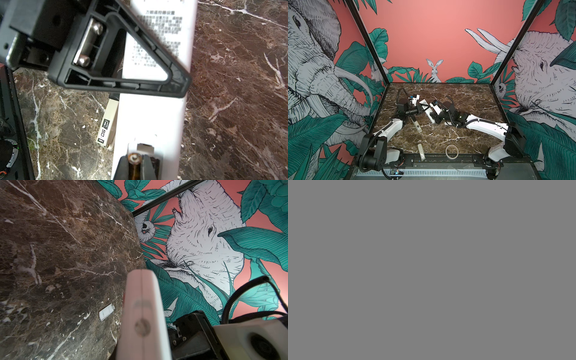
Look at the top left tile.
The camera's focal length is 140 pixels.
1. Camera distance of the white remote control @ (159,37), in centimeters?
9.7cm
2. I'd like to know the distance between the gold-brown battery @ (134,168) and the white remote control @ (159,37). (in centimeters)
8.0cm
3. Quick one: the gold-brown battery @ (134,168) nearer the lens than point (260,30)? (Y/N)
Y
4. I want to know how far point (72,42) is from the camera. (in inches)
3.2in
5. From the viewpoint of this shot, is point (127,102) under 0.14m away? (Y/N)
Y
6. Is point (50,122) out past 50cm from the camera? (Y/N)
N
